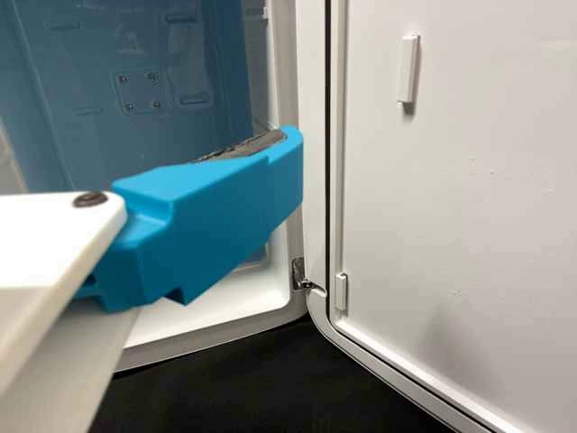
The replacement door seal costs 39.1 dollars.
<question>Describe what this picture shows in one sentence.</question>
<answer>A gripper with a bright blue finger is in front of an open white cabinet with a blue interior.</answer>
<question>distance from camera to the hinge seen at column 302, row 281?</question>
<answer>Looking through the camera, the hinge seen at column 302, row 281 is about 350 millimeters away.</answer>
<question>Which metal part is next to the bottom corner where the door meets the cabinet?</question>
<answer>A small metal hinge is next to that corner.</answer>
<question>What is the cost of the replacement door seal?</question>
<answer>The replacement door seal costs 39.1 dollars.</answer>
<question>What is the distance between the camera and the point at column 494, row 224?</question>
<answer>The distance from the camera to the point at column 494, row 224 is 212 millimeters.</answer>
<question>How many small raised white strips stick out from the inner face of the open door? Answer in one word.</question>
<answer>Two</answer>
